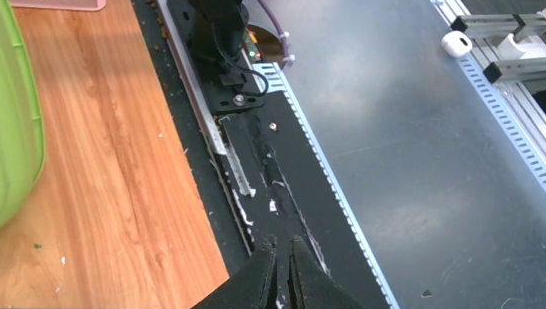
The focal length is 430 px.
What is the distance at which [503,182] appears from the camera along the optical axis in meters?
0.581

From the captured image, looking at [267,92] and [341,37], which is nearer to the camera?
[267,92]

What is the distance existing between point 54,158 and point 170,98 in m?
0.132

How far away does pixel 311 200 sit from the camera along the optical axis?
0.458 m

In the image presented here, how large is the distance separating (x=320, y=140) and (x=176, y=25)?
206 mm

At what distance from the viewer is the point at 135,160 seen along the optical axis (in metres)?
0.422

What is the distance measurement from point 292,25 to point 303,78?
0.279ft

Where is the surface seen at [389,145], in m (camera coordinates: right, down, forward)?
(0.146, -0.011, 0.542)

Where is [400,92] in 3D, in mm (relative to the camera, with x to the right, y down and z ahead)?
(175, -84, 595)

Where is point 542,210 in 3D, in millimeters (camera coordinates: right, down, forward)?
(375, 77, 583)

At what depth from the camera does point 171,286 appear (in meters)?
0.366

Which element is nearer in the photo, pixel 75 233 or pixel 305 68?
pixel 75 233

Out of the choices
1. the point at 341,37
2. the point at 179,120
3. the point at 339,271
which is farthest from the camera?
the point at 341,37

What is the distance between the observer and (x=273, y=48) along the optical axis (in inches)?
20.67

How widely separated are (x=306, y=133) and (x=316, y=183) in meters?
0.064

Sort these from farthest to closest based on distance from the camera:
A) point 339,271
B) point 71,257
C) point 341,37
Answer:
1. point 341,37
2. point 339,271
3. point 71,257

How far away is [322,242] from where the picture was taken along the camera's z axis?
17.23 inches

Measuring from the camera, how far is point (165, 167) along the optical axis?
0.426 m

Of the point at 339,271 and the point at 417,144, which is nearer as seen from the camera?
the point at 339,271

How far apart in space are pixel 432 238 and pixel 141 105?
358mm

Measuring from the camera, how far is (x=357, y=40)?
614 mm

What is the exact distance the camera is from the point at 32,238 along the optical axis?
36.2 cm

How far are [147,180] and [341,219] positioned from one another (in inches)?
8.03
